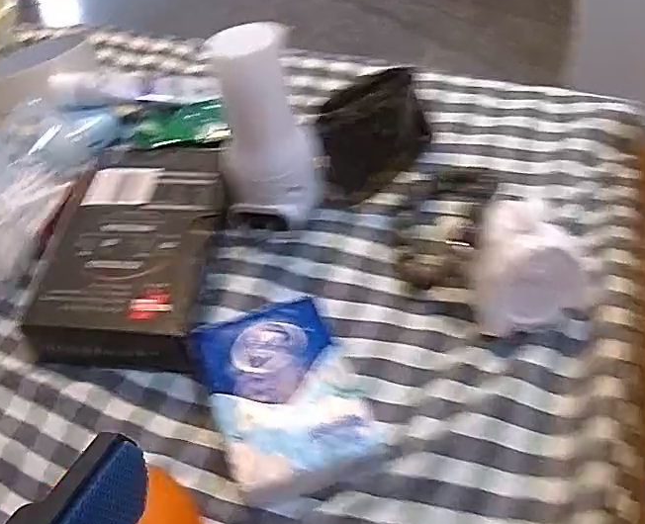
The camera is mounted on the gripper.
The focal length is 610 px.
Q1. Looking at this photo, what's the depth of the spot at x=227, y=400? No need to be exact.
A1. 0.21 metres.

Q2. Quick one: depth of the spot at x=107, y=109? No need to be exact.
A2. 0.35 metres.

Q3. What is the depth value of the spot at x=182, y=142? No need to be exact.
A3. 0.31 metres.

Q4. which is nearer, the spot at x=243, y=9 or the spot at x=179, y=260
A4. The spot at x=179, y=260.

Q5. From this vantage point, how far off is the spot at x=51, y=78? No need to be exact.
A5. 0.34 metres.

